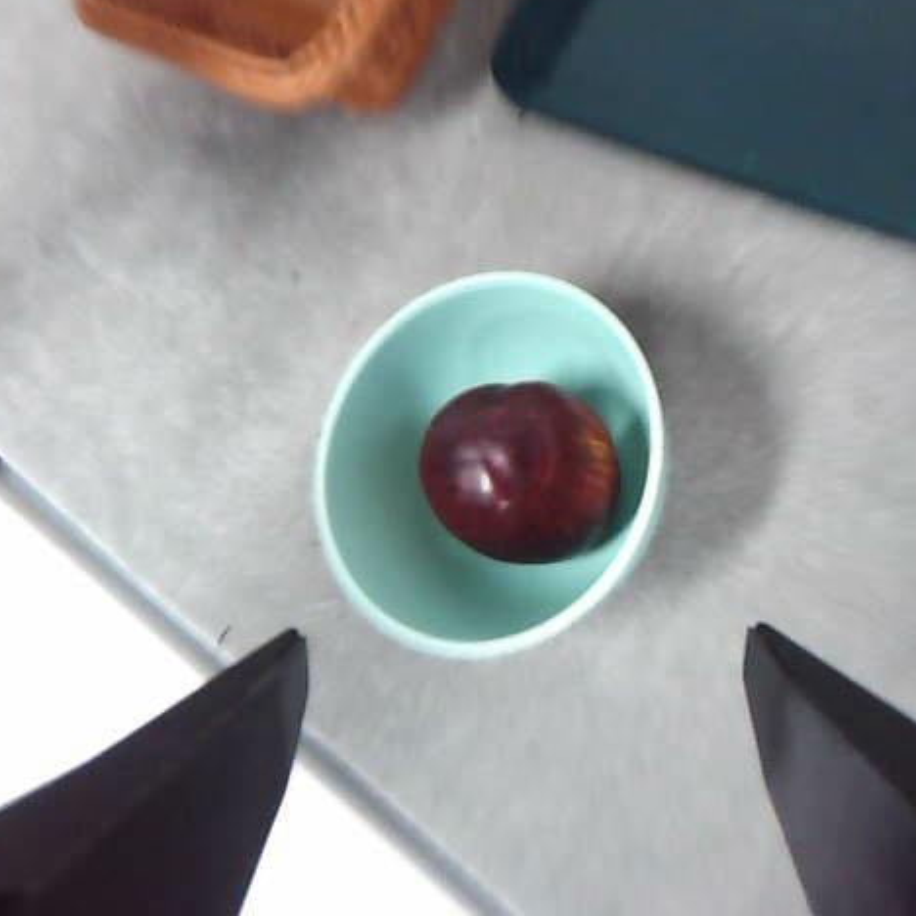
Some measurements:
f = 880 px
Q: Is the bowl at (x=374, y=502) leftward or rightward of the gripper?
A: Left
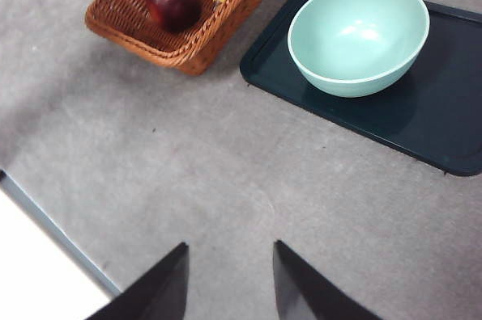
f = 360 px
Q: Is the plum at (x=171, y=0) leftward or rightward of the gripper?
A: Left
